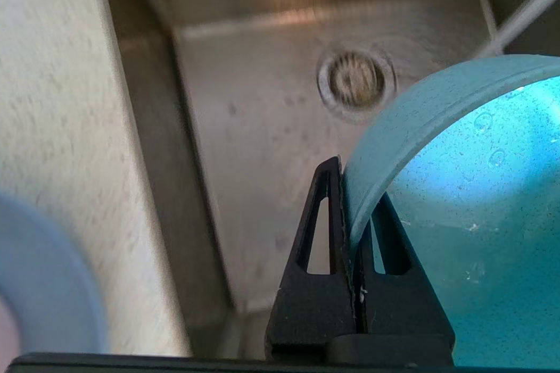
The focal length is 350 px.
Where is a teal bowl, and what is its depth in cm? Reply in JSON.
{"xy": [512, 179], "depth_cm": 14.9}
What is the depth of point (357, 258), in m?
0.091
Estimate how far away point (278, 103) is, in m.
0.456
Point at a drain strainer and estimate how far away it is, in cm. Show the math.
Pixel: (356, 78)
Edges: (317, 82), (395, 89)
Apparent span = √((395 - 317)² + (89 - 82)²) = 78 px
True span ≈ 11.2 cm
Distance = focal length · true span / apparent span = 350 · 11.2 / 78 = 50.3 cm
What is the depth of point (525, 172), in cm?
14.6
